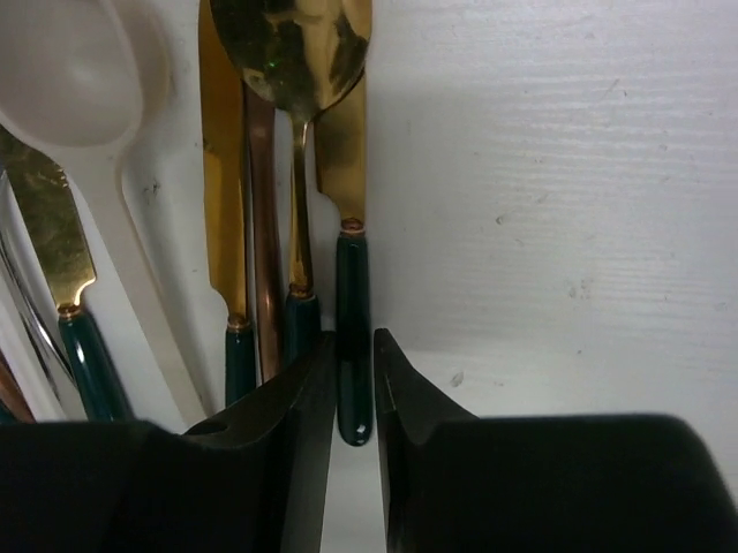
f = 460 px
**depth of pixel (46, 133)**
120 mm

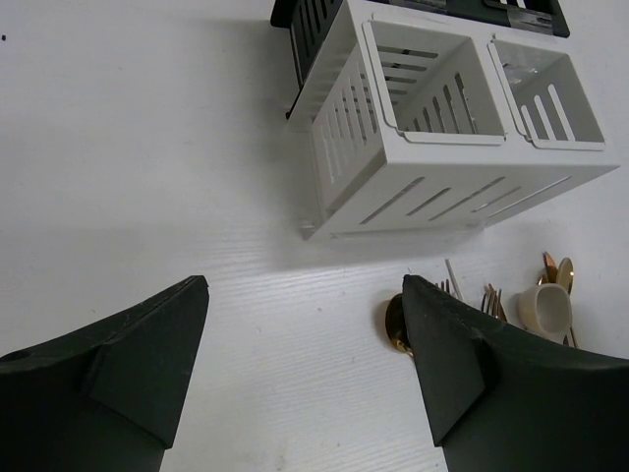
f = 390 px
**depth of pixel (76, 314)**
238 mm

